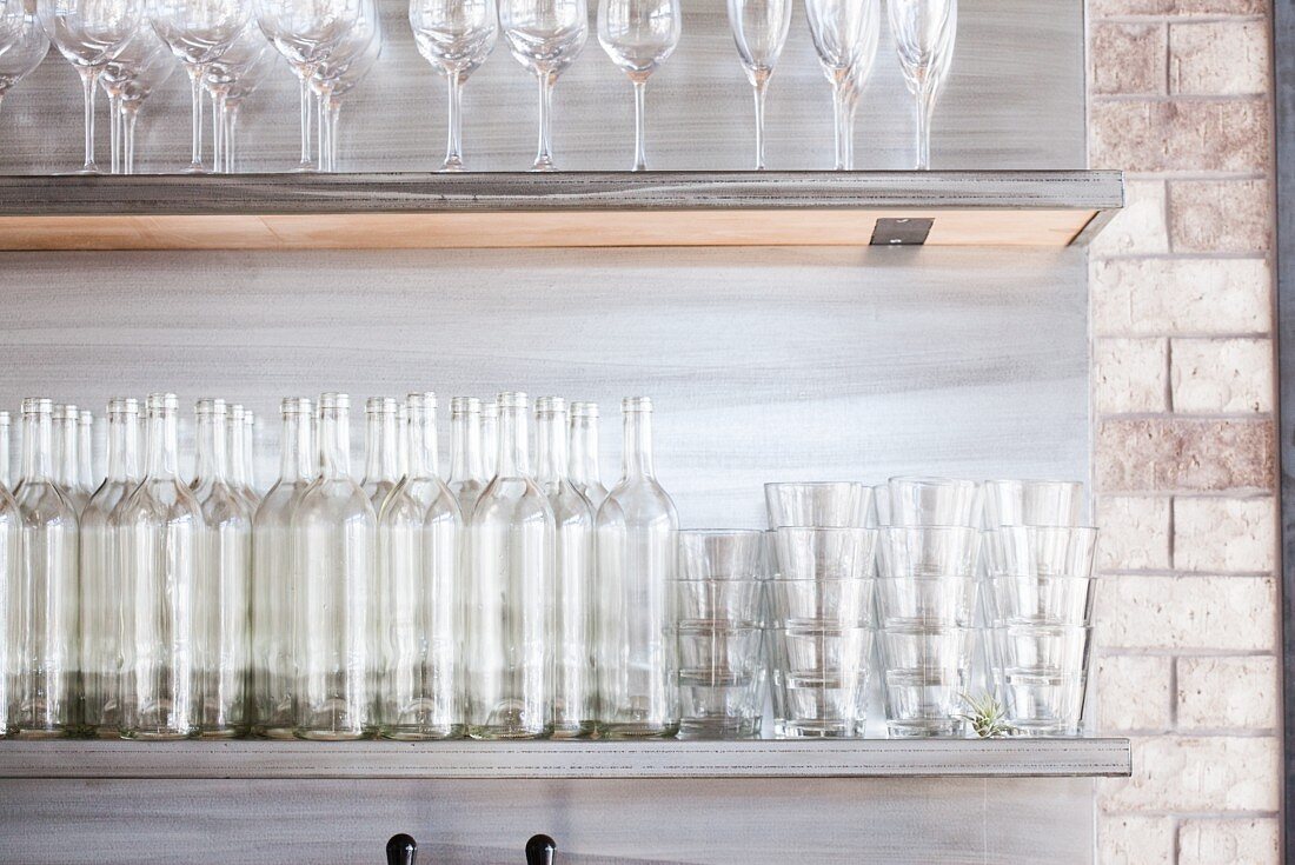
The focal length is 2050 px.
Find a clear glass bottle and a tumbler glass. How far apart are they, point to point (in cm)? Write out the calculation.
Clear glass bottle: pixel (566, 576), depth ≈ 173.3 cm
Tumbler glass: pixel (818, 504), depth ≈ 176.0 cm
Gap across the image ≈ 22.4 cm
Depth gap = 176.0 − 173.3 = 2.7 cm
Straight-line distance = √(gap across the image² + depth gap²) = √(22.4² + 2.7²) = 22.6 cm
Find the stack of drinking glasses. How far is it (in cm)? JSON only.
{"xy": [821, 607], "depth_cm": 168.3}
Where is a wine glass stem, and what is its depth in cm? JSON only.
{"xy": [90, 112], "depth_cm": 182.4}
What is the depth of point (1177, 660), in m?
1.97
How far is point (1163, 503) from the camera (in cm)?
198.3
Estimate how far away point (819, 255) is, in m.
1.94
